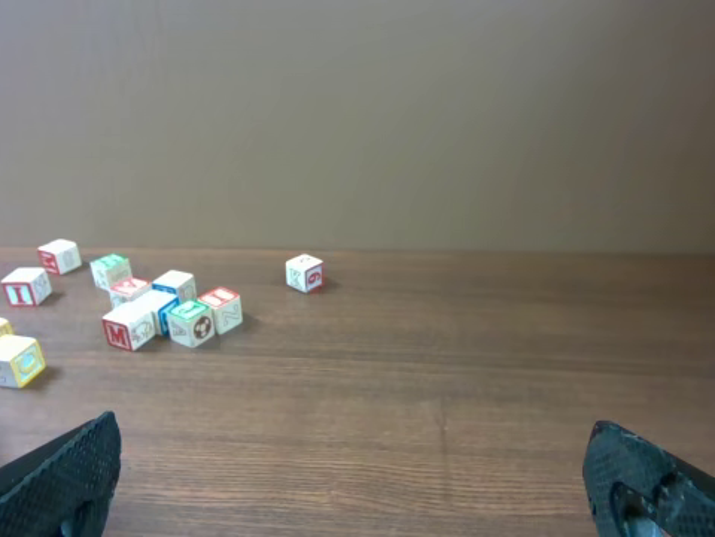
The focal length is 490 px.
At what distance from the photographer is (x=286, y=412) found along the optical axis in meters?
0.362

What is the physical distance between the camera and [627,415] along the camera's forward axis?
364 millimetres

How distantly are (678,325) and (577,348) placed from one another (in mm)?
124

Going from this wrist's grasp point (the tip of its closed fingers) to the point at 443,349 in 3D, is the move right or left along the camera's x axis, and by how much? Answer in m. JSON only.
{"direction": "right", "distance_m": 0.078}

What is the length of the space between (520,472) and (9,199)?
66.9cm

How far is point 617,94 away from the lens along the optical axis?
559mm

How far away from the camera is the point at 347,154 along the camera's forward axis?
59.1cm

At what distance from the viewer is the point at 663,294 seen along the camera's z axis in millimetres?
533

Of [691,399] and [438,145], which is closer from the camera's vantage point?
[691,399]

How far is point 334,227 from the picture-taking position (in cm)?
63.2

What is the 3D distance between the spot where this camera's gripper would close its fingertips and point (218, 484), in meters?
0.248

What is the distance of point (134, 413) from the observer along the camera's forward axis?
35.8 centimetres

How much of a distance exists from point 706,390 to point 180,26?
2.031 ft

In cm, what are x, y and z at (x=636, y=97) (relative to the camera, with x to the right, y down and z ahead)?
(32.5, -19.9, 56.1)

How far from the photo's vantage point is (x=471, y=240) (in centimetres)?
63.9

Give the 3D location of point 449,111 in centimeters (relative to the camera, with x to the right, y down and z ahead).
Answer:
(10.8, -18.5, 56.8)

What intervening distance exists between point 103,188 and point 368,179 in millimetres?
337

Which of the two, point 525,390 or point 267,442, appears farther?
point 525,390

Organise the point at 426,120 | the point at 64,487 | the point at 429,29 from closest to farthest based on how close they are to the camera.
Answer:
the point at 64,487 → the point at 429,29 → the point at 426,120

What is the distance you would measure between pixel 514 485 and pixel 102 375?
328 mm

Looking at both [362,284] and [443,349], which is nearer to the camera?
[443,349]

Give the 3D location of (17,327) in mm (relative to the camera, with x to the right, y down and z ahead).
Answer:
(-328, 57, 459)

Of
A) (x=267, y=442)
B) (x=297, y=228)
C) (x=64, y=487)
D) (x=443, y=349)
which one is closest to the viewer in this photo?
(x=64, y=487)

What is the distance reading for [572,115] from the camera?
1.870ft

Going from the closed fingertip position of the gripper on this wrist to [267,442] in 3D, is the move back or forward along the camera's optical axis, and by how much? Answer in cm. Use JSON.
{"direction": "forward", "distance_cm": 24.1}

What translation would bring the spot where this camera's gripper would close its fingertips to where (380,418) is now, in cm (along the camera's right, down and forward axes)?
(1.8, 7.6, 26.3)

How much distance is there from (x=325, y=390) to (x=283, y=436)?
0.056 metres
